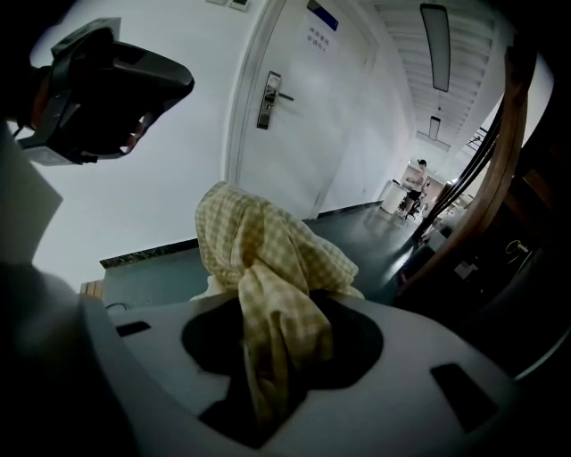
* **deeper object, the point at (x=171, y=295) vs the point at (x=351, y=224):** point at (x=351, y=224)
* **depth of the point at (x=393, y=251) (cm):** 154
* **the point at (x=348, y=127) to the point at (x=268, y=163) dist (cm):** 88
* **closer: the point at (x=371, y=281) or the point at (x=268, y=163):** point at (x=268, y=163)
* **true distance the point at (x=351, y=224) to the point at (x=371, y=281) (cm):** 94
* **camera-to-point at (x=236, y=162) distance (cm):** 73
